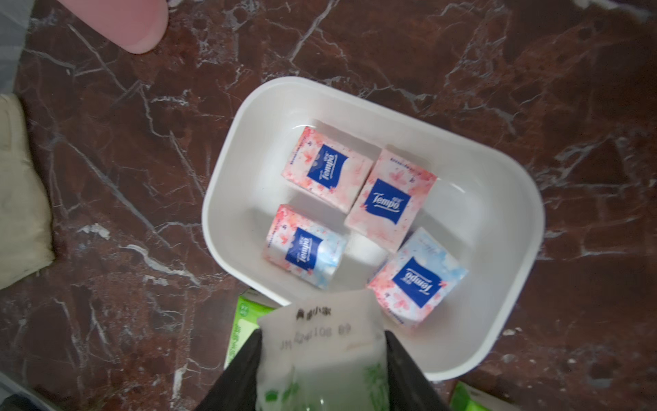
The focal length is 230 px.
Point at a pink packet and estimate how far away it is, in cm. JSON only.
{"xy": [395, 190], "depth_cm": 20.3}
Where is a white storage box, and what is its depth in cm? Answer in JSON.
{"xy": [482, 214], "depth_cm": 20.9}
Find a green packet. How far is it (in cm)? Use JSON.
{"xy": [256, 306], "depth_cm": 23.2}
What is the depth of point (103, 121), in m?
0.308
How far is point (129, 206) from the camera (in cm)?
29.7
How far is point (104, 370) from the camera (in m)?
0.300
